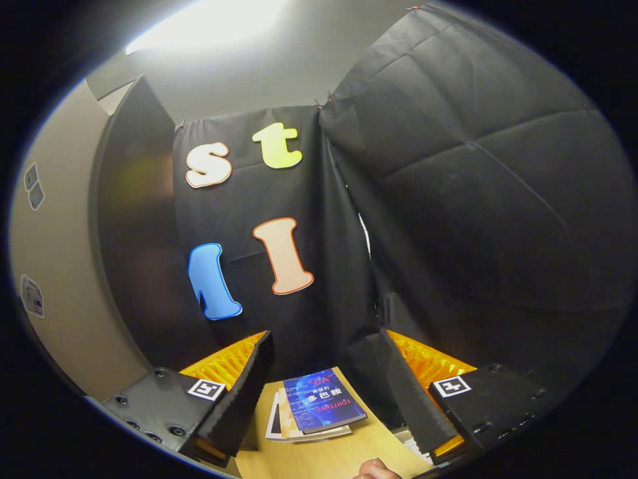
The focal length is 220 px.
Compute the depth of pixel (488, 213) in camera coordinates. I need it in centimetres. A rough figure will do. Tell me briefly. The range from the camera to pixel (488, 213) is 30 centimetres.
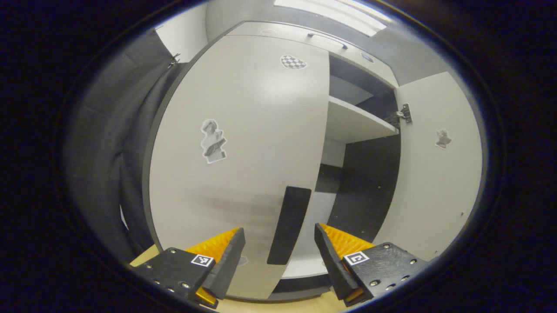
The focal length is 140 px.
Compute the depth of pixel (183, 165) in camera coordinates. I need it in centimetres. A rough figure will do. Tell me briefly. The range from the camera to pixel (183, 165) is 16 centimetres.
